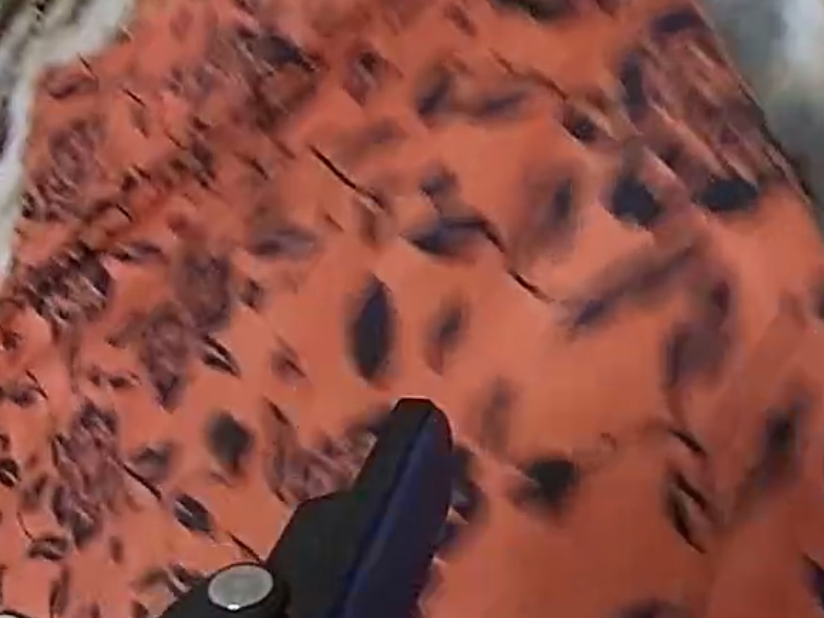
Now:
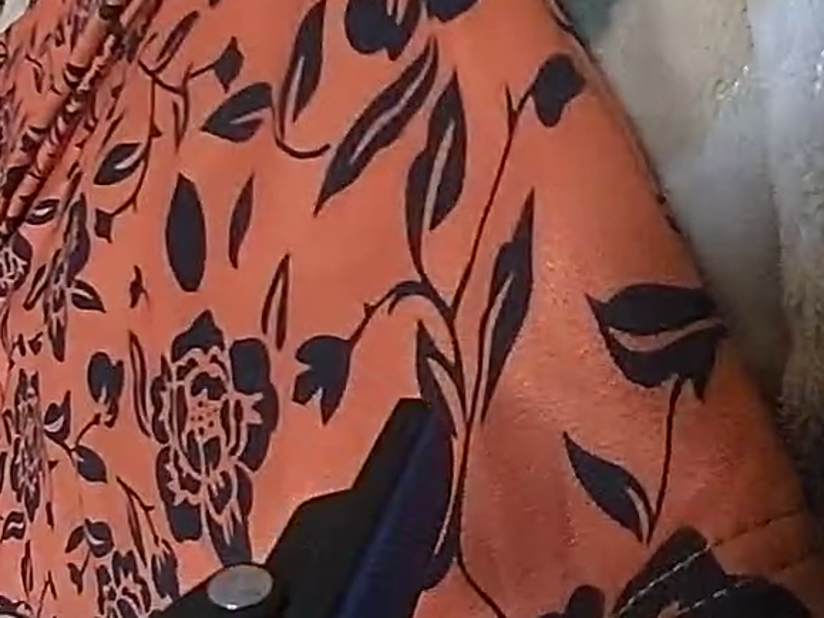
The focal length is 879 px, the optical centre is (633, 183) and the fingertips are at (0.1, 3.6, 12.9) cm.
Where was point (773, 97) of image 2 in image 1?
out of view
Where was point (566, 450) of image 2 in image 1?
[806, 571]
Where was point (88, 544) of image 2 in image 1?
[171, 588]
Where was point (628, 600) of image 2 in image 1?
out of view
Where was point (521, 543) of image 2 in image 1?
out of view
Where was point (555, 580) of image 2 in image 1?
out of view
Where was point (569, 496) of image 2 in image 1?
[800, 605]
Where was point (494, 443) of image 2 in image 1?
[737, 564]
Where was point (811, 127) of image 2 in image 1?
out of view
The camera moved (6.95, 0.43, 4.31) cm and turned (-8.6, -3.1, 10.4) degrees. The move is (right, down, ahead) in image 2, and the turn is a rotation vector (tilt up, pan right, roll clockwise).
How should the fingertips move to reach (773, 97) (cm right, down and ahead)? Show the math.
In image 1: out of view, so can't triangulate
Depth by eye ≈ 12.2 cm
Right of the camera = (x - centre x) · depth / focal length = (773 - 633) · 12.2 / 879 = 1.9 cm
Down from the camera = (y - centre y) · depth / focal length = (97 - 183) · 12.2 / 879 = -1.2 cm
From the fingertips = (right, down, depth) - fingertips = (1.9, -1.2, 12.2) - (0.1, 3.6, 12.9) = (1.8, -4.8, -0.7) cm
Between the fingers? no
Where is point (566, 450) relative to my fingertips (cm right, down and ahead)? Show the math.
In image 1: (806, 571)
Lens distortion: too large to triangulate
Depth by eye ≈ 13.2 cm
Right of the camera ≈ -1.0 cm
Down from the camera ≈ 4.2 cm
From the fingertips = (right, down, depth) - fingertips = (-1.0, 4.2, 13.2) - (0.1, 3.6, 12.9) = (-1.1, 0.6, 0.3) cm
Between the fingers? yes
